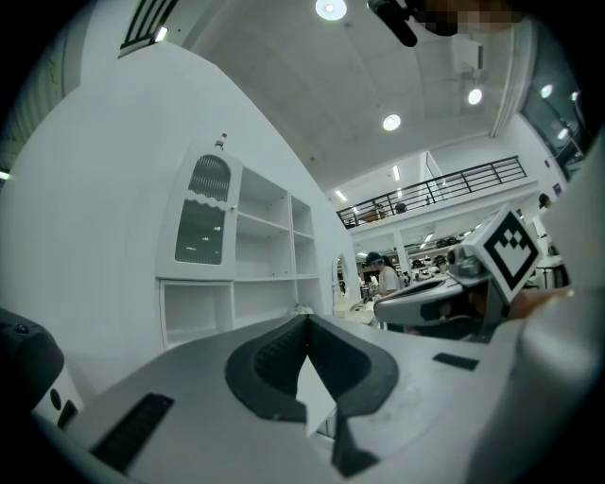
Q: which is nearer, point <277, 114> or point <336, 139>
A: point <277, 114>
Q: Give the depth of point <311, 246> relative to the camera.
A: 119 centimeters
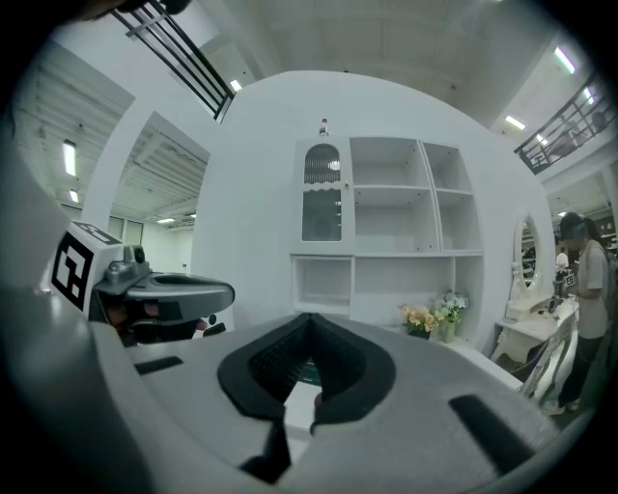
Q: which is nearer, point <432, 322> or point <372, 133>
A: point <432, 322>
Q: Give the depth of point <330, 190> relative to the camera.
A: 67 centimeters
